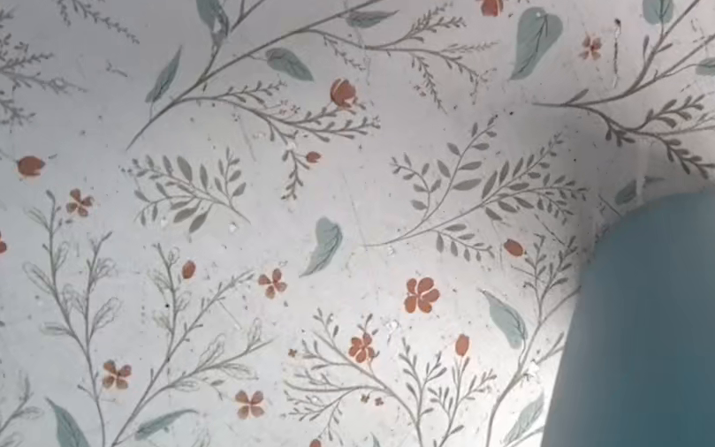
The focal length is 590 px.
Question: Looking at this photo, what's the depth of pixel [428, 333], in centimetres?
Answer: 28.3

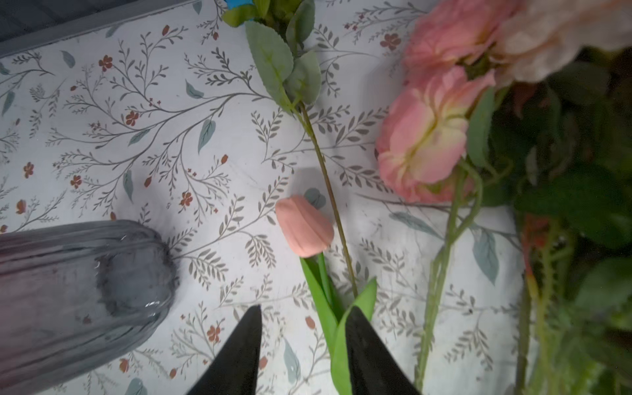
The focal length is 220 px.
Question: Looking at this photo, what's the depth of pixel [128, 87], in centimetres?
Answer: 23.6

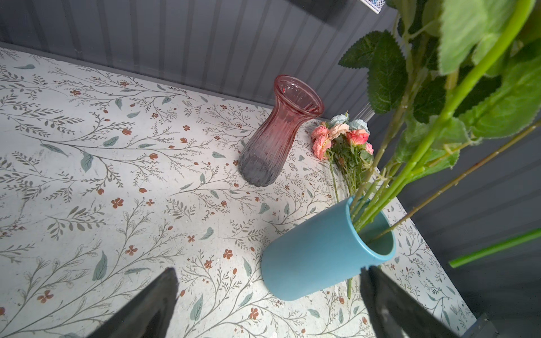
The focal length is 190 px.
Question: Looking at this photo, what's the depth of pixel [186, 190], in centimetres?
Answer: 37.1

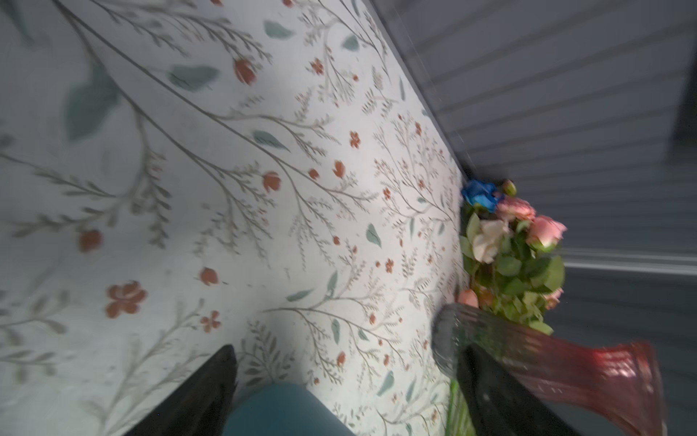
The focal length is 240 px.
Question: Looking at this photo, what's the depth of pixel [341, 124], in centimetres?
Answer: 24.3

